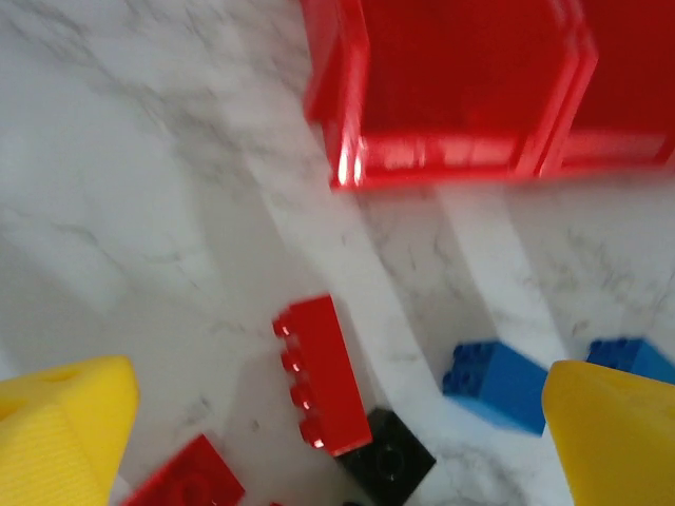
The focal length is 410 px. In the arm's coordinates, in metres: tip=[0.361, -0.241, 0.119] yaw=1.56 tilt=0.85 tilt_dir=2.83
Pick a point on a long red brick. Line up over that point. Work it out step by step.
Long red brick: pixel (322, 373)
Spot straight below the gripper: (268, 375)
Error right in the picture ≈ 0.018 m
Error up in the picture ≈ 0.001 m
Picture right, in the arm's axes = (cos(yaw), sin(yaw)) = (cos(1.56), sin(1.56)) = (0.011, 1.000)
Picture up, in the arm's axes = (-sin(yaw), cos(yaw)) = (-1.000, 0.011)
Move = error right × picture right + error up × picture up = 0.018 × (0.011, 1.000) + 0.001 × (-1.000, 0.011) = (-0.001, 0.018) m
Target = tip + move = (0.361, -0.241) + (-0.001, 0.018) = (0.360, -0.223) m
Distance to move = √((-0.001)² + 0.018²) = 0.018 m
Lined up before moving (within 0.02 m)? 0.018 < 0.02, so yes
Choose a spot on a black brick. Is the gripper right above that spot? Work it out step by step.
Black brick: pixel (390, 459)
Spot straight below the gripper: (268, 375)
Error right in the picture ≈ 0.052 m
Error up in the picture ≈ -0.034 m
Picture right, in the arm's axes = (cos(yaw), sin(yaw)) = (cos(1.56), sin(1.56)) = (0.011, 1.000)
Picture up, in the arm's axes = (-sin(yaw), cos(yaw)) = (-1.000, 0.011)
Move = error right × picture right + error up × picture up = 0.052 × (0.011, 1.000) + (-0.034) × (-1.000, 0.011) = (0.035, 0.052) m
Target = tip + move = (0.361, -0.241) + (0.035, 0.052) = (0.396, -0.189) m
Distance to move = √(0.035² + 0.052²) = 0.063 m
Lined up (within 0.02 m)? 0.063 ≥ 0.02, so no
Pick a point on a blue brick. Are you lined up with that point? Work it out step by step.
Blue brick: pixel (490, 385)
Spot straight below the gripper: (268, 375)
Error right in the picture ≈ 0.099 m
Error up in the picture ≈ -0.003 m
Picture right, in the arm's axes = (cos(yaw), sin(yaw)) = (cos(1.56), sin(1.56)) = (0.011, 1.000)
Picture up, in the arm's axes = (-sin(yaw), cos(yaw)) = (-1.000, 0.011)
Move = error right × picture right + error up × picture up = 0.099 × (0.011, 1.000) + (-0.003) × (-1.000, 0.011) = (0.004, 0.099) m
Target = tip + move = (0.361, -0.241) + (0.004, 0.099) = (0.365, -0.142) m
Distance to move = √(0.004² + 0.099²) = 0.099 m
Lined up (within 0.02 m)? 0.099 ≥ 0.02, so no
